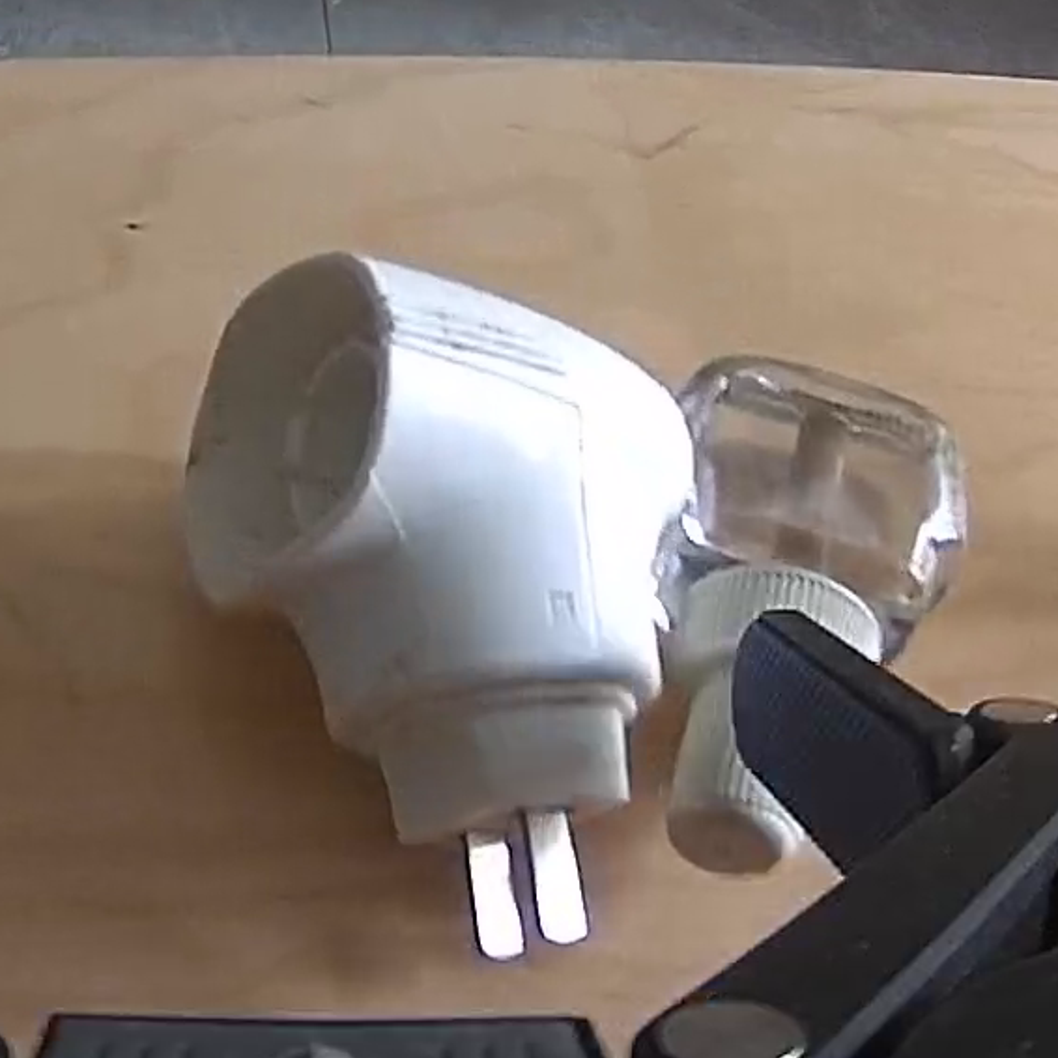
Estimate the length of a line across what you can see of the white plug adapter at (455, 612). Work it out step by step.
Actual span ≈ 6.4 cm
Endpoints: (187, 538), (661, 670)
Apparent span = √((661 − 187)² + (670 − 538)²) = 492 px
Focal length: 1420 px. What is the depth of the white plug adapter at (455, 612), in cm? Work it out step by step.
Distance from the camera = focal length × actual span ÷ apparent span = 1420 × 6.4 ÷ 492 = 18.5 cm
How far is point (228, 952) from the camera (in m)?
0.174
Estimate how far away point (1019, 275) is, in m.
0.268
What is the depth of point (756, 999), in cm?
6.6
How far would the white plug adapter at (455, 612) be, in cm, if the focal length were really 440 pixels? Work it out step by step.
Distance from the camera = focal length × actual span ÷ apparent span = 440 × 6.4 ÷ 492 = 5.7 cm
